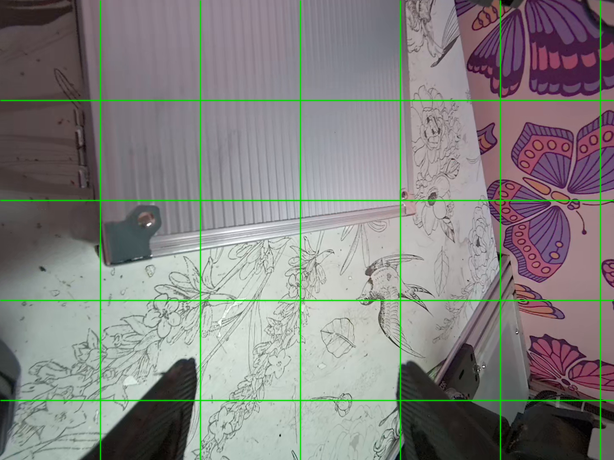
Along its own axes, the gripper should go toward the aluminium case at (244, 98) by 26 millimeters left and 73 millimeters up.
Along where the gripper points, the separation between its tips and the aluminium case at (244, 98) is 80 millimeters.
